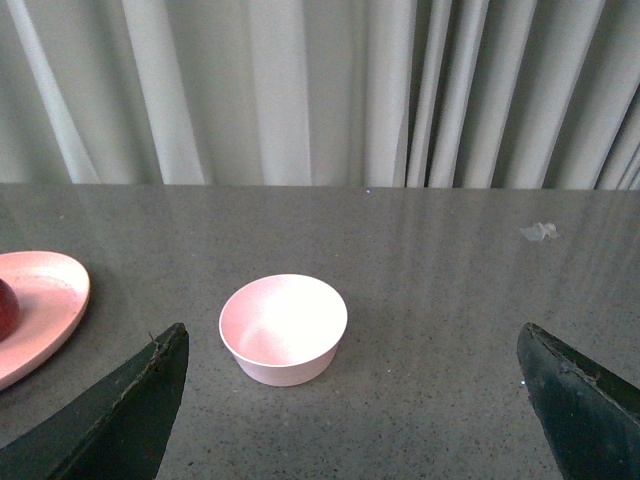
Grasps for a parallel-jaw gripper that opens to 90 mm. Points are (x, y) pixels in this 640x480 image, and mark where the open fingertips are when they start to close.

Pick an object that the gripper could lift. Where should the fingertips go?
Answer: [[318, 329], [354, 326]]

